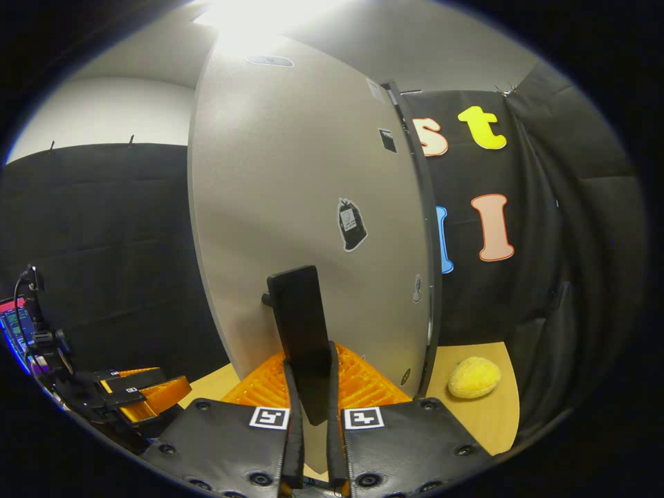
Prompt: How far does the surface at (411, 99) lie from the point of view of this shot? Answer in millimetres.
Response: 780 millimetres

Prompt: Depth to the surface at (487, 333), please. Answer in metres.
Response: 0.774 metres

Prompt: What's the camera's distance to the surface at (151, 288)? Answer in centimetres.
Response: 96.2 centimetres

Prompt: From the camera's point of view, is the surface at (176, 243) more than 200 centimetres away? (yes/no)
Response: no

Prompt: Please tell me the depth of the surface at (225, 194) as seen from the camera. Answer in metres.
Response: 0.112 metres

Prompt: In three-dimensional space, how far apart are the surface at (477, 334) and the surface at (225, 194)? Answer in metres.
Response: 1.119 metres

